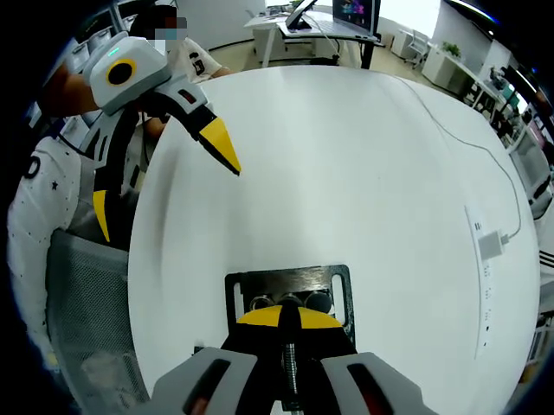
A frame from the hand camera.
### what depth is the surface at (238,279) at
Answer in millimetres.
It's 190 mm away.

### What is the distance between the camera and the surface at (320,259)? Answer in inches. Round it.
The depth is 8 in.

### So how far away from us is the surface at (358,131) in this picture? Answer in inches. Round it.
It's roughly 10 in from the lens.

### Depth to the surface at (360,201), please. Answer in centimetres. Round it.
It's 22 cm away.

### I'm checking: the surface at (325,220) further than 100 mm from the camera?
yes

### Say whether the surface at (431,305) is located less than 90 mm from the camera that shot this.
no

